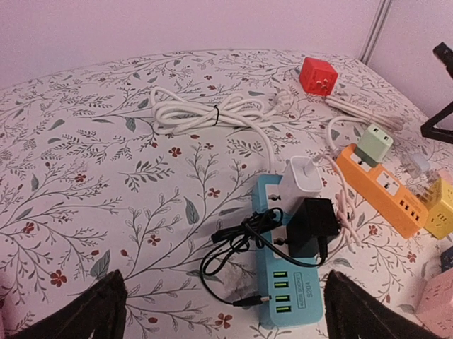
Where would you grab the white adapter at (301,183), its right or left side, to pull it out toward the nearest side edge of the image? right
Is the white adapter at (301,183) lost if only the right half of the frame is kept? no
